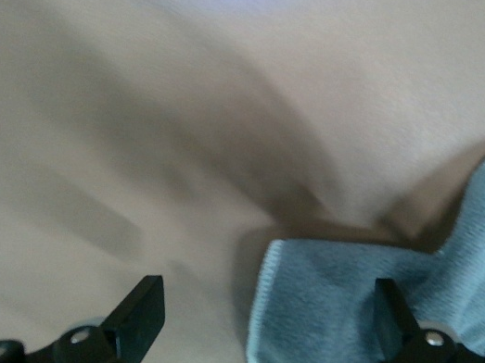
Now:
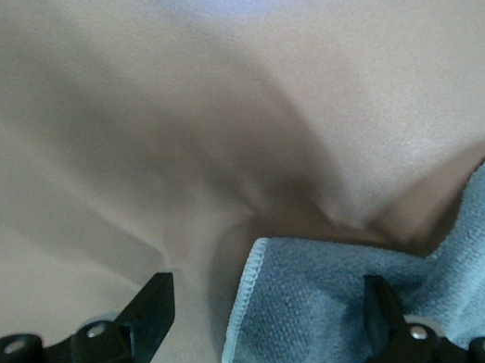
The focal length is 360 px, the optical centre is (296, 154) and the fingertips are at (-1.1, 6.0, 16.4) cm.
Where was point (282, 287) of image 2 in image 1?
[297, 284]
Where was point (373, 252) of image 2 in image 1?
[381, 250]
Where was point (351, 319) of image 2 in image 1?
[363, 313]
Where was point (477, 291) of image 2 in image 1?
[483, 284]
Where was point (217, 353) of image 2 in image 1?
[242, 346]
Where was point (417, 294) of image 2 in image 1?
[423, 287]
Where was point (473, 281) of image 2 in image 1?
[475, 274]
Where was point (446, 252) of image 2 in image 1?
[449, 247]
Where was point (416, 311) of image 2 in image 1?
[422, 303]
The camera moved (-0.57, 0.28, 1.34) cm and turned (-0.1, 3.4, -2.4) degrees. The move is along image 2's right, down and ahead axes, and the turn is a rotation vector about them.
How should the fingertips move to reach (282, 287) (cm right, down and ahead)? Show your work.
Match in image 1: (297, 284)
Lens distortion: small
Without the rotation = (297, 284) rotated by (0.1, -3.4, 2.4) degrees = (270, 283)
Disparity in x = 270 − 282 = -12 px
Pixels from centre = 270 − 296 = -26 px
Depth = (focal length × move right − pixels from centre × move ahead) ÷ disparity = (360 × (-0.57) − (-26) × 1.34) ÷ (-12) = (-205.2 − (-34.84)) ÷ (-12) = -170.36 ÷ (-12) = 14.2 cm
Right of the camera = (x − centre x) × depth ÷ focal length = (282 − 296) × 14.2 ÷ 360 = -0.6 cm
Down from the camera = (y − centre y) × depth ÷ focal length = (287 − 154) × 14.2 ÷ 360 = 5.2 cm
From the fingertips = (right, down, depth) − fingertips = (-0.6, 5.2, 14.2) − (-1.1, 6.0, 16.4) = (0.5, -0.8, -2.2) cm
Between the fingers? yes
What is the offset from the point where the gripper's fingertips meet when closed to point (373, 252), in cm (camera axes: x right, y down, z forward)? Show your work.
Match in image 1: (381, 250)
Lens distortion: small
Without the rotation = (381, 250) rotated by (0.1, -3.4, 2.4) degrees = (355, 251)
Disparity in x = 355 − 373 = -18 px
Pixels from centre = 355 − 296 = 59 px
Depth = (focal length × move right − pixels from centre × move ahead) ÷ disparity = (360 × (-0.57) − 59 × 1.34) ÷ (-18) = (-205.2 − 79.06) ÷ (-18) = -284.26 ÷ (-18) = 15.8 cm
Right of the camera = (x − centre x) × depth ÷ focal length = (373 − 296) × 15.8 ÷ 360 = 3.4 cm
Down from the camera = (y − centre y) × depth ÷ focal length = (252 − 154) × 15.8 ÷ 360 = 4.3 cm
From the fingertips = (right, down, depth) − fingertips = (3.4, 4.3, 15.8) − (-1.1, 6.0, 16.4) = (4.5, -1.7, -0.6) cm
Between the fingers? maybe
